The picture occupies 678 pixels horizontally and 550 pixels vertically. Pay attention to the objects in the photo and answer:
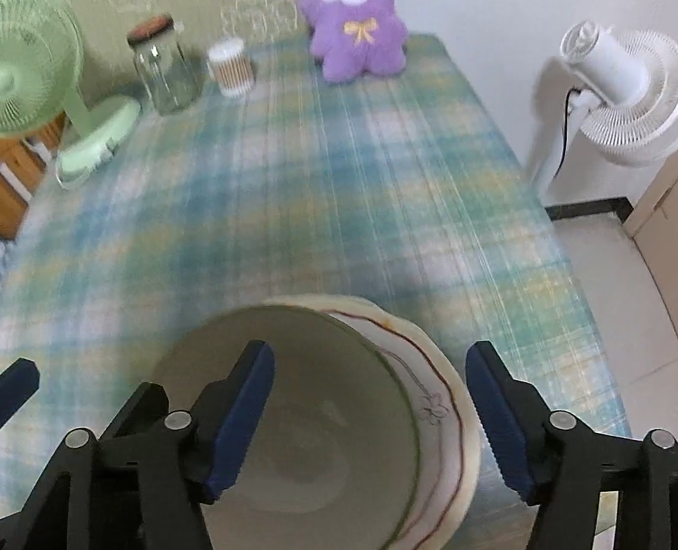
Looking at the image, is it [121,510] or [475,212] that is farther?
[475,212]

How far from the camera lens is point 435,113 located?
0.41 m

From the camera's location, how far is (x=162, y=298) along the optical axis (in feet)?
1.07

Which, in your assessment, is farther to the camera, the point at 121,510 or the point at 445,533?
the point at 445,533

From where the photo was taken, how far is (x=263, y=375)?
0.11 meters

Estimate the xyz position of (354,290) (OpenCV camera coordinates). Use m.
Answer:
(0.013, 0.013, 0.308)

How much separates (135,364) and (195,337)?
0.615 feet

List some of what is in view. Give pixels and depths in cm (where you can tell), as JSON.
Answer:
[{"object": "bowl", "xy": [312, 441]}, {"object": "plate", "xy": [449, 417], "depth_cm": 20.0}, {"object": "white floor fan", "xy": [627, 97], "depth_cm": 42.4}]

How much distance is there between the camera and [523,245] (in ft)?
1.01

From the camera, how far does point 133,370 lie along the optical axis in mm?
293

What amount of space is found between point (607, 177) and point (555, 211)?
23.3 cm

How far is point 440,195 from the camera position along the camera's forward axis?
34.6 centimetres

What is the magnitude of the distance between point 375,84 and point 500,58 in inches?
13.52

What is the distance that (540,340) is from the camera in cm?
26.6

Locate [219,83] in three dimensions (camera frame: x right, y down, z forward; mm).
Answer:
(-178, -273, 459)

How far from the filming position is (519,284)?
29.2 cm

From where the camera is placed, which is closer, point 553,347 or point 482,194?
point 553,347

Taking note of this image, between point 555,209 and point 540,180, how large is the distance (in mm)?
509
